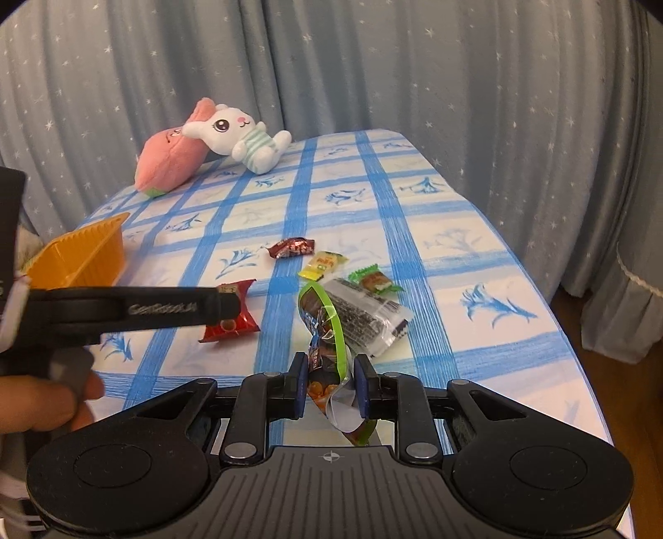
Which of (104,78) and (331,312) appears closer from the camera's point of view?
(331,312)

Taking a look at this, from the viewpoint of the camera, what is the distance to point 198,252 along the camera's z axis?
14.47 inches

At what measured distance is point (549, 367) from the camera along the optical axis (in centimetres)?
17.5

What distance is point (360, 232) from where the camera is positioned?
1.114 feet

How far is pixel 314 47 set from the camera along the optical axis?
555 mm

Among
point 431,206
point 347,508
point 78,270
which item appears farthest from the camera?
point 431,206

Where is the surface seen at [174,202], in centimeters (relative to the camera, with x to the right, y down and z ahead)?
(-30.2, -16.4, 52.9)

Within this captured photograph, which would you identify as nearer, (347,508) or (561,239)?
(347,508)

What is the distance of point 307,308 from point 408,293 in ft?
0.39

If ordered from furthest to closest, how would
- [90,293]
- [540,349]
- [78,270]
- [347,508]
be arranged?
[78,270] > [540,349] > [90,293] > [347,508]

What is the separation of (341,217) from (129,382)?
0.29 metres

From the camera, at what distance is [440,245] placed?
11.89 inches

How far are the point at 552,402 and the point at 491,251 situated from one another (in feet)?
0.56

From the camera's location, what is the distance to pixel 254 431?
2.50 inches

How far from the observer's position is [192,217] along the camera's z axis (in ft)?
1.47

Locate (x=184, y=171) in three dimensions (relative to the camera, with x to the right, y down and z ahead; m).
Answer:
(-0.304, -0.240, 0.560)

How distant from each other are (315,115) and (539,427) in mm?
790

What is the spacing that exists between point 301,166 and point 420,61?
0.46 metres

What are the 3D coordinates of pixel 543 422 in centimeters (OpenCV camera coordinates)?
(5.2, 3.3, 5.8)

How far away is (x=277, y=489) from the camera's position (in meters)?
0.05

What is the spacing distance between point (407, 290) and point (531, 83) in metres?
0.88

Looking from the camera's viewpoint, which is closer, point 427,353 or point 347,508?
point 347,508

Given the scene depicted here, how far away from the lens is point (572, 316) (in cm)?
106.1
